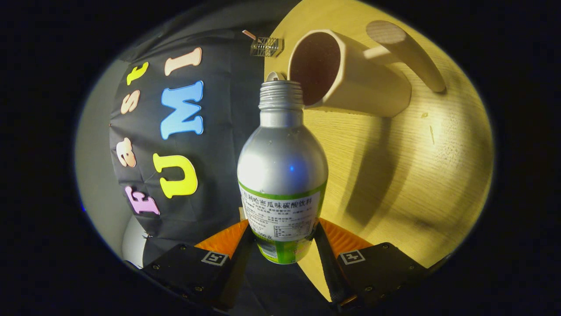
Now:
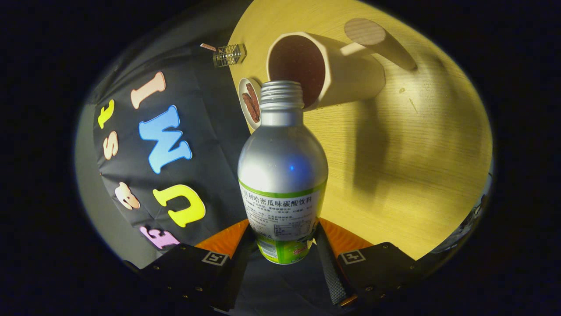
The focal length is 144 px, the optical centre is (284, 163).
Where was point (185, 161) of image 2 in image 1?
[194, 135]
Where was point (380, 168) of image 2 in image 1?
[378, 195]
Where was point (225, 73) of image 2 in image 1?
[259, 64]
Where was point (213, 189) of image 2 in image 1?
[210, 170]
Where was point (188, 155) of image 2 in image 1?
[199, 130]
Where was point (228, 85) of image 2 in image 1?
[257, 75]
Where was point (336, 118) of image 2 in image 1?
[348, 131]
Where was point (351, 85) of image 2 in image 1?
[367, 93]
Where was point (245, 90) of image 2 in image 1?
hidden
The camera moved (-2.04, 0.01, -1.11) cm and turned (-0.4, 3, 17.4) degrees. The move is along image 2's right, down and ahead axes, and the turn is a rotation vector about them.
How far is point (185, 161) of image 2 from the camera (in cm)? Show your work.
In image 1: (194, 135)
Lens distortion: too large to triangulate
Estimated depth ~ 63.8 cm
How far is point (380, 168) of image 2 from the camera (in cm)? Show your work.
In image 1: (378, 195)
Lens distortion: too large to triangulate
Estimated depth ~ 19.7 cm
